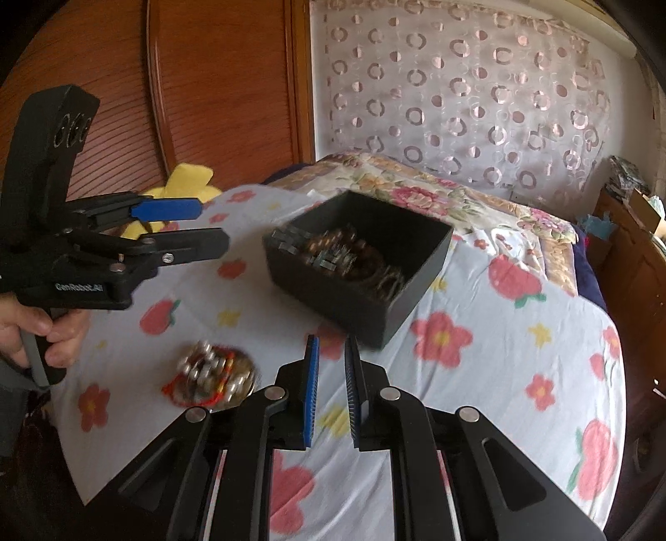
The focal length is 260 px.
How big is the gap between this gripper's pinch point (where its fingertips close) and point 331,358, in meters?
0.07

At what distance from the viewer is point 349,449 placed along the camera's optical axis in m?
0.14

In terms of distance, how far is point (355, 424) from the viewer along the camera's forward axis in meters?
0.07

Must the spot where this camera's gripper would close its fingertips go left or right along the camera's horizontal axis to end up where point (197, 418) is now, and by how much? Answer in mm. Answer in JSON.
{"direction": "left", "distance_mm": 43}

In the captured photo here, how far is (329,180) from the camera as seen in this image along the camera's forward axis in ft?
3.42

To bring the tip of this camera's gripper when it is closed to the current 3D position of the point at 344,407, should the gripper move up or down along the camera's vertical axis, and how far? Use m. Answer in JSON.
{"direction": "down", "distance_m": 0.051}

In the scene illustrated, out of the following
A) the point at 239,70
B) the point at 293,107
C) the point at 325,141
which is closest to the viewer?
the point at 239,70

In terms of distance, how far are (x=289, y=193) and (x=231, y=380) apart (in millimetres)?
336

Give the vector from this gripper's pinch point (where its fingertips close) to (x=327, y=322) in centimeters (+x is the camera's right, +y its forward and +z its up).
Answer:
(-0.5, 8.7, 0.1)

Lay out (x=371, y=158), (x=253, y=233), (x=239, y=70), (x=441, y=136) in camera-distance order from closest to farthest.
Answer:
(x=253, y=233) → (x=239, y=70) → (x=371, y=158) → (x=441, y=136)

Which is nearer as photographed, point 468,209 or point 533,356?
point 533,356

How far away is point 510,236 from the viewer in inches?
31.31

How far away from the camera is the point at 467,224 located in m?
0.85

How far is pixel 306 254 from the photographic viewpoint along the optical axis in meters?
0.22

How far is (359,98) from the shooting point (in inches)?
66.46

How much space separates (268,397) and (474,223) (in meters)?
1.00

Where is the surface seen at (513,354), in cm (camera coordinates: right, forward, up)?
(15.9, 17.7, -6.5)

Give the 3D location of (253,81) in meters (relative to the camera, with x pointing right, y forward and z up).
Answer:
(-0.336, 0.813, 0.851)

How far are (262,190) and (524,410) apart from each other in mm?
485

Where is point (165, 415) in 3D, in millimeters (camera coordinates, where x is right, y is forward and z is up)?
(-130, 148, -105)

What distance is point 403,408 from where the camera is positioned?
0.07m

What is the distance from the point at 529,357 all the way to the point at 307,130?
2.30 metres

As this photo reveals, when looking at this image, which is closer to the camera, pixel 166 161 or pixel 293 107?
pixel 166 161

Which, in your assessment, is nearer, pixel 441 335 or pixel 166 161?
pixel 441 335

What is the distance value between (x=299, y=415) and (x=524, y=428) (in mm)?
179

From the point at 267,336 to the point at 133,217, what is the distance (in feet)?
0.49

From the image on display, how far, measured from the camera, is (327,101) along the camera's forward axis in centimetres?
182.5
